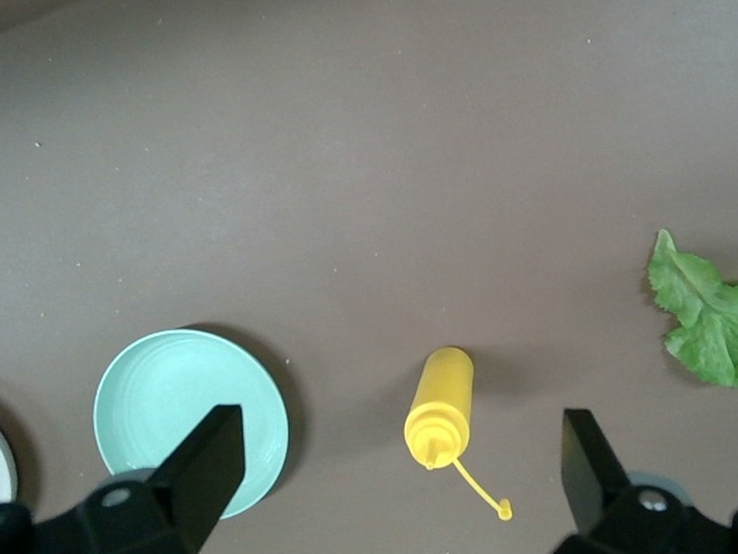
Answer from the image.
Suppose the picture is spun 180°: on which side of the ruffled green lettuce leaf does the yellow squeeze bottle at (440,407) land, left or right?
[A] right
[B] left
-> A
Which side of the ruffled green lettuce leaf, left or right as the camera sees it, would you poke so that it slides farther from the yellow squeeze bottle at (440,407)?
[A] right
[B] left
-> B
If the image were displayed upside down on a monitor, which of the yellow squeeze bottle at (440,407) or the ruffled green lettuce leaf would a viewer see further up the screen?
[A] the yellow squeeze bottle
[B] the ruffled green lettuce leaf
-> A
